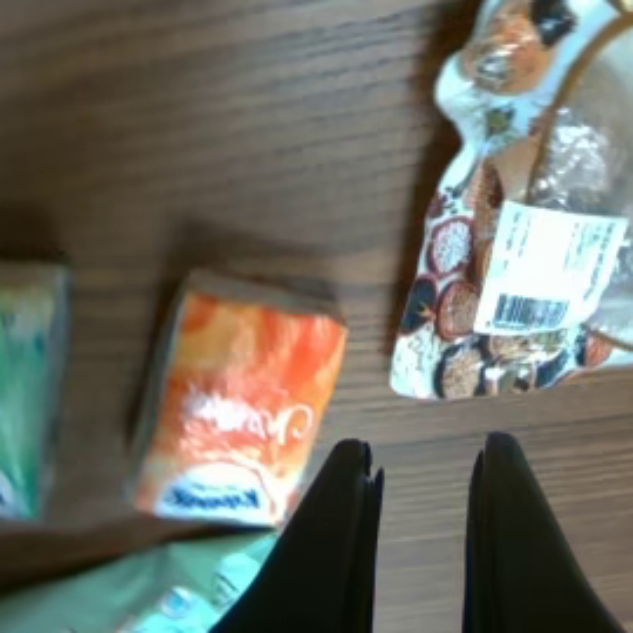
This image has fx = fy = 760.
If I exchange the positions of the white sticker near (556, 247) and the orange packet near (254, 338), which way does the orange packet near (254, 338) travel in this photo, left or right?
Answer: right
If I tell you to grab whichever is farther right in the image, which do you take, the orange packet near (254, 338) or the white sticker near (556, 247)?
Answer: the white sticker
